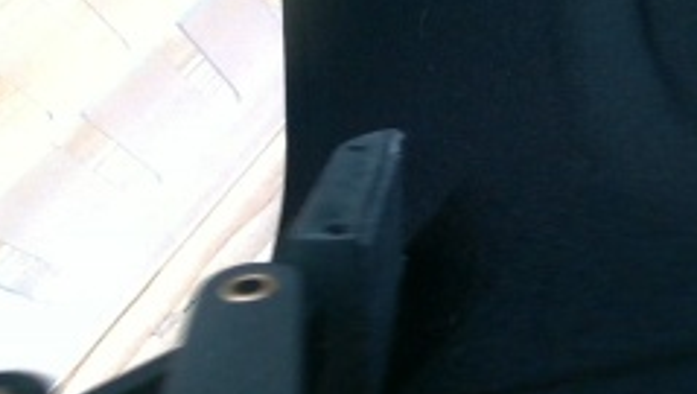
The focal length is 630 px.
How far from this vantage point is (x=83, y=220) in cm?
20.3

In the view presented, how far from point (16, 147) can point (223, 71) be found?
0.281ft

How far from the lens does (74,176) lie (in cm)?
19.4

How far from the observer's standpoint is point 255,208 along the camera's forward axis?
0.239m

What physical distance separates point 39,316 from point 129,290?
0.095 feet

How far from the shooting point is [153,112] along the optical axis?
0.205m

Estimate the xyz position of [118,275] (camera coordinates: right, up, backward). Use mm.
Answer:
(-73, -25, -222)

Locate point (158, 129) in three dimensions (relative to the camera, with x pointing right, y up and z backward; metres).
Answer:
(-0.058, 0.022, -0.210)

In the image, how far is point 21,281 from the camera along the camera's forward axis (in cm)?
19.7

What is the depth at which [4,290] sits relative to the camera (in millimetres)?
194

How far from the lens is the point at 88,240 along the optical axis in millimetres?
208

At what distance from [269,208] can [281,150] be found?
0.083 feet

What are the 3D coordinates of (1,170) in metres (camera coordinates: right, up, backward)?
(-0.122, 0.010, -0.248)

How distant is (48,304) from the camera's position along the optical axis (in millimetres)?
207

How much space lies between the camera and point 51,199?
7.58 inches

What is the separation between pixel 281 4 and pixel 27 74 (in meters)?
0.092
